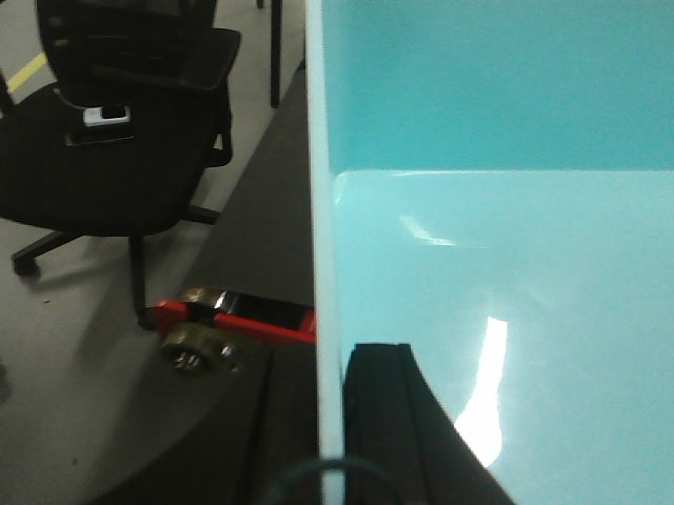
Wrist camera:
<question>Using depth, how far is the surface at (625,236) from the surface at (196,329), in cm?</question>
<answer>44.3 cm</answer>
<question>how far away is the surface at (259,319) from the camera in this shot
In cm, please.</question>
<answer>57.5 cm</answer>
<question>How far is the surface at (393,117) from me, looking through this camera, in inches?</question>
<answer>9.1 in</answer>
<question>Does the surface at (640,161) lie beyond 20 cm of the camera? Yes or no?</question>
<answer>yes</answer>
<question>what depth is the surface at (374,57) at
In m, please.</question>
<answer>0.215 m</answer>
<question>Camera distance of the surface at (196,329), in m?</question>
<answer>0.559 m</answer>
